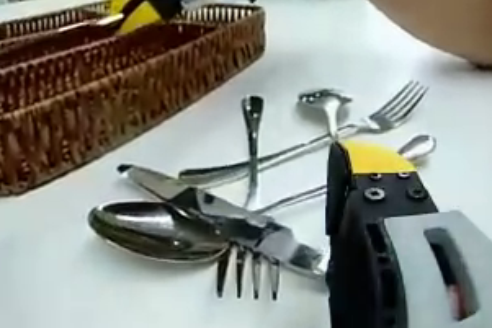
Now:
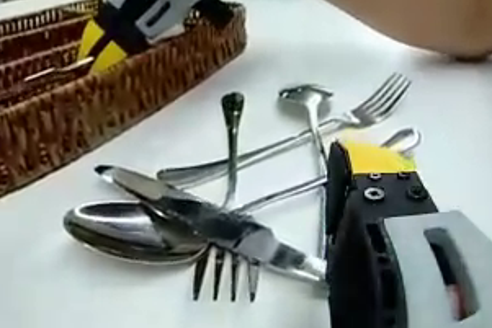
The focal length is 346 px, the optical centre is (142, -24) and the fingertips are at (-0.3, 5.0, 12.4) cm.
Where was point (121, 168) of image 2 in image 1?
[142, 168]
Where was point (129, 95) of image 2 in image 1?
[152, 95]
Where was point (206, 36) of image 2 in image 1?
[227, 39]
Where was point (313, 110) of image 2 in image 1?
[332, 114]
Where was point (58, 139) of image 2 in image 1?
[80, 137]
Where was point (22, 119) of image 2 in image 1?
[45, 116]
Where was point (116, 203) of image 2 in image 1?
[139, 202]
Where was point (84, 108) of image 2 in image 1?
[106, 107]
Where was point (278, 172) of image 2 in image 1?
[299, 174]
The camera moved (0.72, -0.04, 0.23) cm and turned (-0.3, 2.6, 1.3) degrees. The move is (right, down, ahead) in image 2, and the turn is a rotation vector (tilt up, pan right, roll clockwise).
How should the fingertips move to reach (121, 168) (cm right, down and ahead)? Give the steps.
In image 1: (142, 168)
Lens distortion: too large to triangulate
Depth: about 17.4 cm
Right of the camera: about -1.2 cm
Down from the camera: about 10.9 cm
From the fingertips = (right, down, depth) - fingertips = (-1.2, 10.9, 17.4) - (-0.3, 5.0, 12.4) = (-0.9, 5.9, 5.0) cm
Between the fingers? no
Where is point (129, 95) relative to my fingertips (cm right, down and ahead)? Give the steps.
In image 1: (152, 95)
Lens distortion: small
With the camera's turn undone = (152, 95) rotated by (0.3, -2.6, -1.3) degrees = (139, 93)
Parallax in x = 139 - 129 = 10 px
Pixels from centre = 139 - 142 = -3 px
Depth = (focal length * move right - pixels from centre * move ahead) / parallax = (346 * 0.72 - (-3) * 0.23) / 10 = (249.12 - (-0.69)) / 10 = 249.81 / 10 = 25.0 cm
Right of the camera: about -1.0 cm
Down from the camera: about 9.0 cm
From the fingertips = (right, down, depth) - fingertips = (-1.0, 9.0, 25.0) - (-0.3, 5.0, 12.4) = (-0.7, 4.0, 12.6) cm
Between the fingers? no
